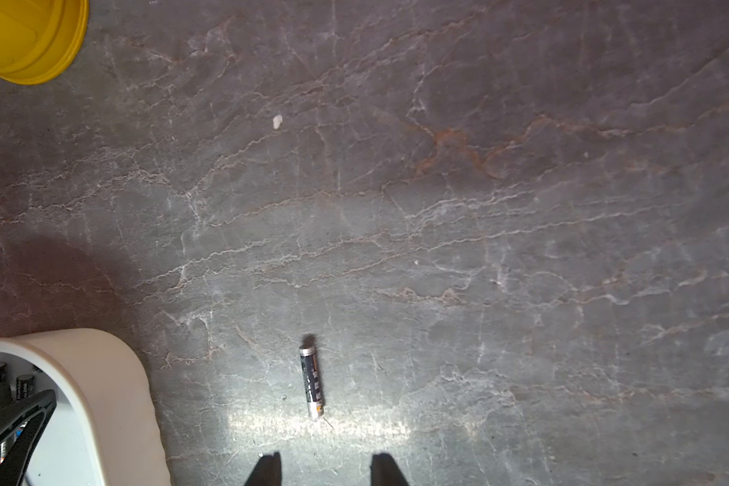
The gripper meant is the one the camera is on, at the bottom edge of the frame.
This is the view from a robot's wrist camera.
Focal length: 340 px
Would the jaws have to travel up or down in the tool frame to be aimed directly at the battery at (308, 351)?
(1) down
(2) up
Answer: 1
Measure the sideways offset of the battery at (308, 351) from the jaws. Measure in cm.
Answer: 0.9 cm left
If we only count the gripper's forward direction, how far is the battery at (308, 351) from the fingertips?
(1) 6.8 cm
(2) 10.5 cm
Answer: 2
